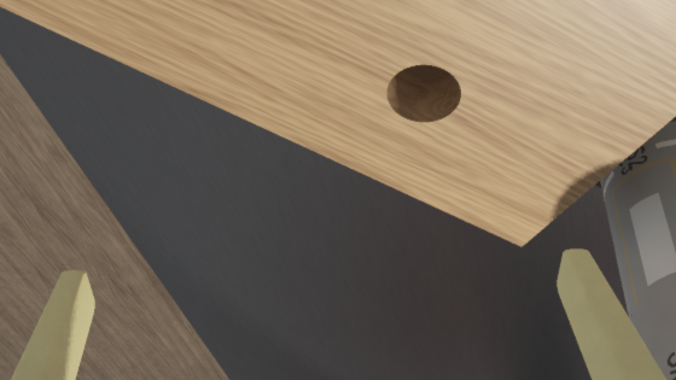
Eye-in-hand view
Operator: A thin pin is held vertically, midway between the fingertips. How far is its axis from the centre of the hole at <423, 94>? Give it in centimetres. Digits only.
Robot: 5.6
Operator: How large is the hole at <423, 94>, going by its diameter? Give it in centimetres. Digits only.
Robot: 2.3
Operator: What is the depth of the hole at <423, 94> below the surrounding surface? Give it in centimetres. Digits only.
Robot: 2.2
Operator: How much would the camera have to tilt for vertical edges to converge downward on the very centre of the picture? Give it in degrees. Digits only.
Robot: 46
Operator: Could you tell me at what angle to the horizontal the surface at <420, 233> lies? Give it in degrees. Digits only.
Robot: 0
